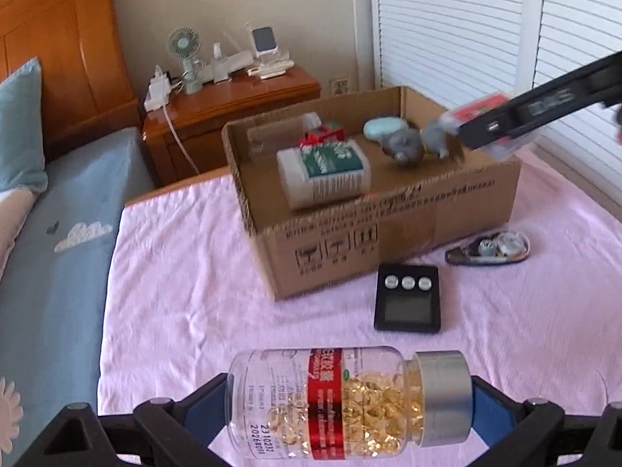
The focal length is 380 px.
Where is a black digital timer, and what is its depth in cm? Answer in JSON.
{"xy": [407, 303], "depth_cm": 30.0}
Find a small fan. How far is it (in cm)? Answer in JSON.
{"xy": [182, 44], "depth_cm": 84.3}
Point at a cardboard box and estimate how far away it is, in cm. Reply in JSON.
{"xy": [412, 211], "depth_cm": 30.2}
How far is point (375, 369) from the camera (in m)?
0.132
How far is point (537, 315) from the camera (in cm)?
29.2
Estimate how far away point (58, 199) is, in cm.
66.0
